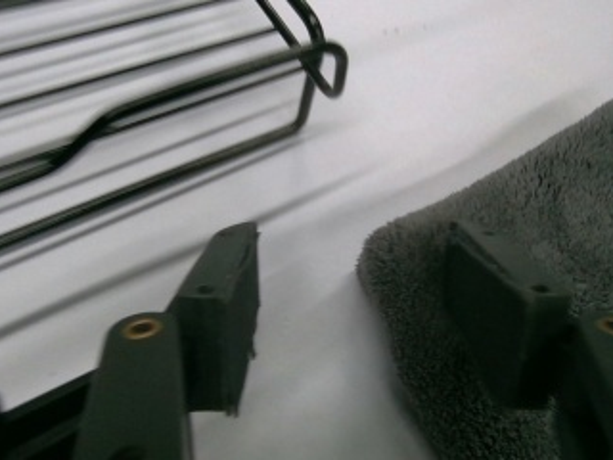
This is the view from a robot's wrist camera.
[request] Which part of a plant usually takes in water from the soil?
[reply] The roots
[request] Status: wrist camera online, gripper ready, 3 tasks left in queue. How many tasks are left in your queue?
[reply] There are 3 tasks left in my queue.
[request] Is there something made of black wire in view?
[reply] Yes, there is a black wire rack in view.
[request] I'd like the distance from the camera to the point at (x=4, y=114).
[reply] 0.144m
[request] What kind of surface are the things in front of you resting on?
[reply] They are resting on a plain white surface.
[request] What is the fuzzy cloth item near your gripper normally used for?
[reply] Drying or wiping things
